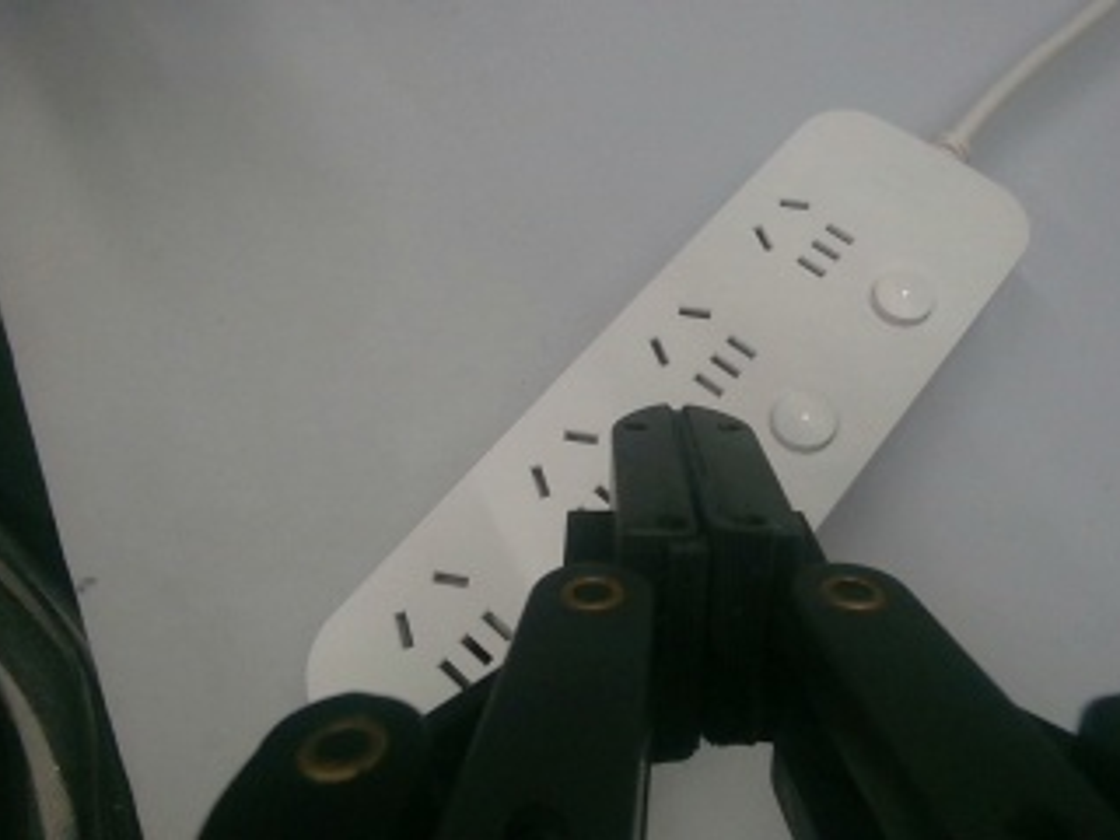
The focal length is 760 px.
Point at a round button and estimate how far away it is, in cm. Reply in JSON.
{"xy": [806, 418], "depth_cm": 17.3}
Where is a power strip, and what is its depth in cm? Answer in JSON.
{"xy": [796, 327], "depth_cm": 18.4}
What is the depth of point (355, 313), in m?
0.23
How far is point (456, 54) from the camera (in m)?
0.27
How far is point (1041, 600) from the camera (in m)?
0.19
